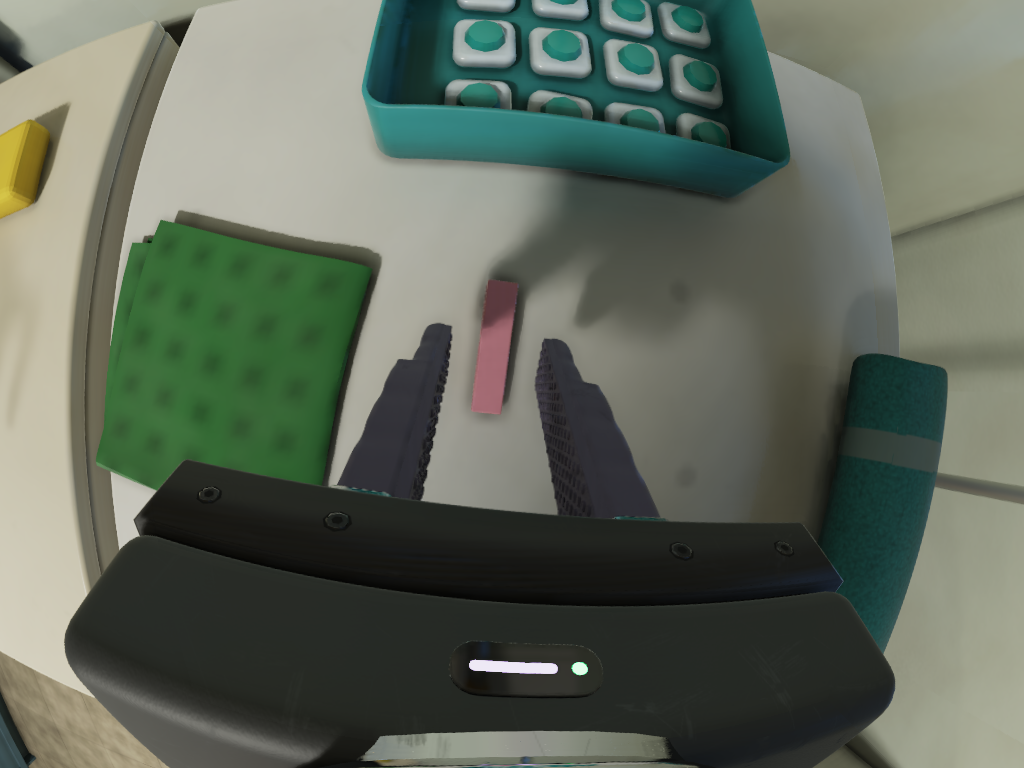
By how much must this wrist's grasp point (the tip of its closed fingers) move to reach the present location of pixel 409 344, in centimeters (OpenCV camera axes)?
(-4.8, -0.9, 4.1)

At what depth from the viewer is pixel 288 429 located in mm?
228

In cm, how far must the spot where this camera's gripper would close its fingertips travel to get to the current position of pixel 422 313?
6.5

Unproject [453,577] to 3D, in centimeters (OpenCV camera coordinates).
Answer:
(-0.8, 2.8, 6.3)

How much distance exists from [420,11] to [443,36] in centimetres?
3.1

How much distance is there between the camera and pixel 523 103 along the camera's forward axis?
10.02 inches

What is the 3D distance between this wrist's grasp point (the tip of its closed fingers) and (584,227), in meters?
0.109

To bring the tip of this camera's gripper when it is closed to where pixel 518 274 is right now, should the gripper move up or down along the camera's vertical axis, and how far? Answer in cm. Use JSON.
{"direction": "up", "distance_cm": 4.9}

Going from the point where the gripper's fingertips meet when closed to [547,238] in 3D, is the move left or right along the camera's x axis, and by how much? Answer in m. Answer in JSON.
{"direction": "right", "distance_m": 0.028}

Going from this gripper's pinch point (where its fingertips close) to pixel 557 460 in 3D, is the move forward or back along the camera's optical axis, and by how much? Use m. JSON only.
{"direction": "back", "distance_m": 0.066}

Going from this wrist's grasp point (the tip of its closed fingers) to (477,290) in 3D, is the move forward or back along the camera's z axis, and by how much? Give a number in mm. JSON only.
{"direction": "forward", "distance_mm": 46}

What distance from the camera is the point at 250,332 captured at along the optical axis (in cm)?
22.6

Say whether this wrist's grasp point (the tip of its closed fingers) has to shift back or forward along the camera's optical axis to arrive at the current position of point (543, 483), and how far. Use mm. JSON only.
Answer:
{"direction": "forward", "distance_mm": 51}

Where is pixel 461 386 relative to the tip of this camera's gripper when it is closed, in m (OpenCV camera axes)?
(-0.020, 0.014, 0.045)

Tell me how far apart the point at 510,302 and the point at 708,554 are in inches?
7.27

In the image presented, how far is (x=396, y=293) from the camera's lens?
24.8 cm

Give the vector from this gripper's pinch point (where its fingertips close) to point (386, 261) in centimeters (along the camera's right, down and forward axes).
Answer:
(-6.2, -5.6, 4.0)

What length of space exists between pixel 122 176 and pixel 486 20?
0.295m

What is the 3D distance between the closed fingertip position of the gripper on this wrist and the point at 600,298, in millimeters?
89

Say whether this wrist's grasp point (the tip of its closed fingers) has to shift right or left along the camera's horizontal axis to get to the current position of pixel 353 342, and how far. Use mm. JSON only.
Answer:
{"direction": "left", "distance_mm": 79}
